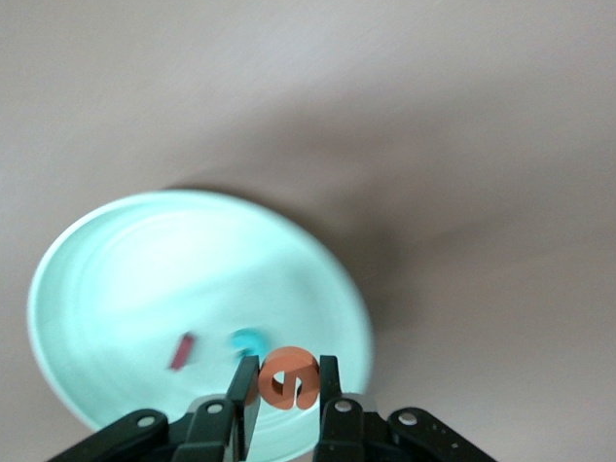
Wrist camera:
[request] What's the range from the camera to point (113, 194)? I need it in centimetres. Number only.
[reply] 21.7
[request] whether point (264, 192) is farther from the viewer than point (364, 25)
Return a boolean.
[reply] True
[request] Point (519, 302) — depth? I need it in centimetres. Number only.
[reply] 22.8
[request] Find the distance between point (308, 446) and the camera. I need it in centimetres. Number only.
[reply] 23.8
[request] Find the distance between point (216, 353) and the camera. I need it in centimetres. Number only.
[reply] 24.0
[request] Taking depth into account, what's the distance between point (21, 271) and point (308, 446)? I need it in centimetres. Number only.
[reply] 21.2
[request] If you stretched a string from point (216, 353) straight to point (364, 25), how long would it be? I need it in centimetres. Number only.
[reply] 20.6
